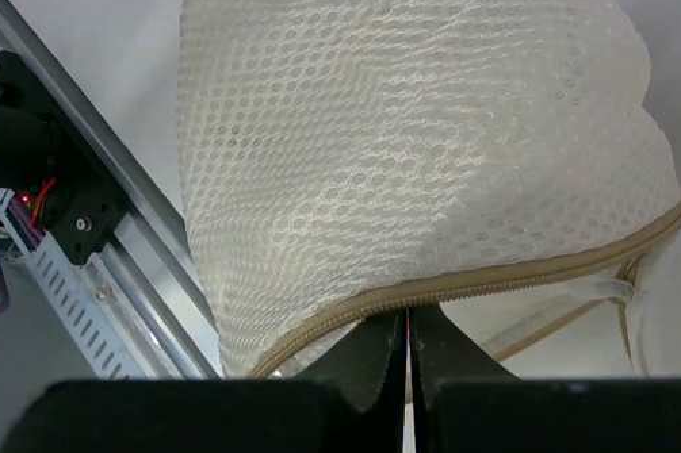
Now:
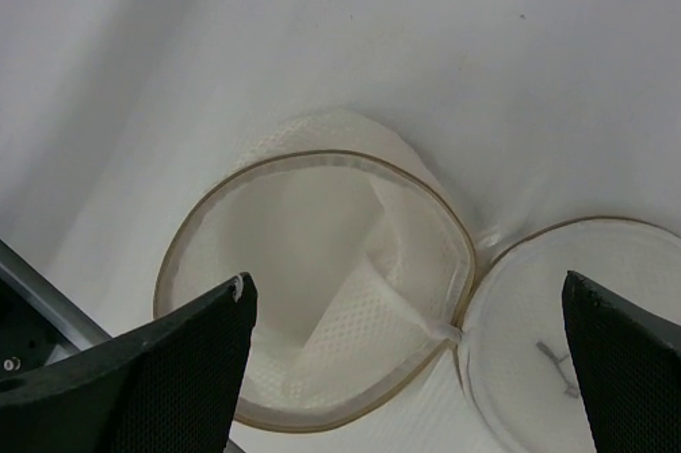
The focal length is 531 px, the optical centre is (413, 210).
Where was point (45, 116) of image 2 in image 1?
out of view
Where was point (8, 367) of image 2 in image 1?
[80, 226]
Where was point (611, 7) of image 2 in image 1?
out of view
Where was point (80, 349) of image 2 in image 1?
[147, 220]
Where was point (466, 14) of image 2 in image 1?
out of view
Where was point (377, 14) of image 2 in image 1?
out of view
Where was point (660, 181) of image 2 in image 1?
out of view
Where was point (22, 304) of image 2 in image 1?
[99, 166]
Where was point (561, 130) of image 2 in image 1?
out of view
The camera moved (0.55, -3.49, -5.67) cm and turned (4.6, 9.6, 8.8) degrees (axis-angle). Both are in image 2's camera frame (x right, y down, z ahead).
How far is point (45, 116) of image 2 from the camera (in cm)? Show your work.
In image 1: out of view, so can't triangulate
Estimated depth ≈ 42.1 cm
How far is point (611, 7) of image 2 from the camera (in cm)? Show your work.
In image 1: out of view, so can't triangulate
Estimated depth ≈ 31.7 cm
